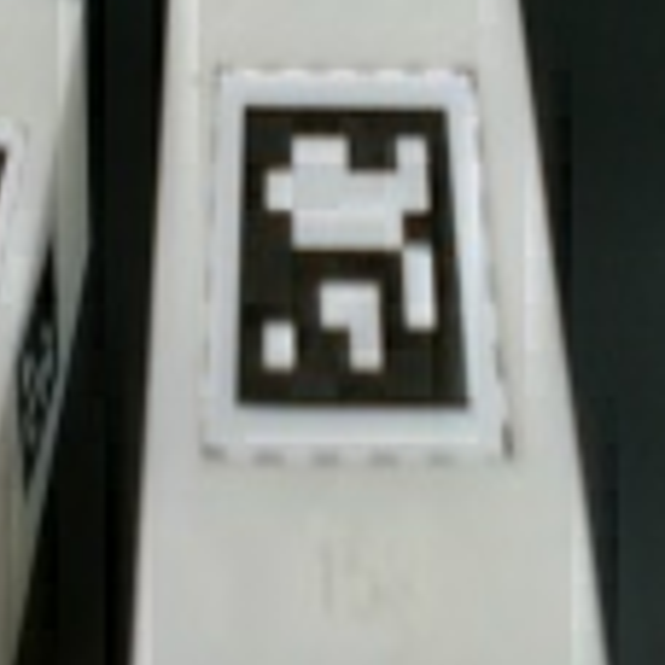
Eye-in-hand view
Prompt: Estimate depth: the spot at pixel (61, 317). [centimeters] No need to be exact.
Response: 18 cm

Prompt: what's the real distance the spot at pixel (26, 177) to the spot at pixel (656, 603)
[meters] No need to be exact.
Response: 0.13 m

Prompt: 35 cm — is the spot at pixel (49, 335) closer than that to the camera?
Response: yes

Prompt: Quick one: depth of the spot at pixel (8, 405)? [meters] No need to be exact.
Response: 0.15 m

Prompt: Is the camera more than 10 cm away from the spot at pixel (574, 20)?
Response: yes

